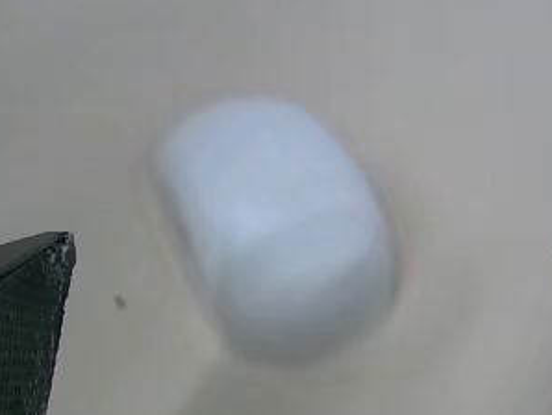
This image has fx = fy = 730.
### Measure how far pixel (226, 315) and pixel (132, 173) are from each other.
a: 96 mm b: 50 mm
b

### At what distance from the camera does pixel (339, 221) appear?
a: 57 mm b: 147 mm c: 92 mm d: 236 mm
b

### Give the depth of pixel (226, 315) relative to the camera.
a: 223 mm b: 140 mm c: 355 mm
b

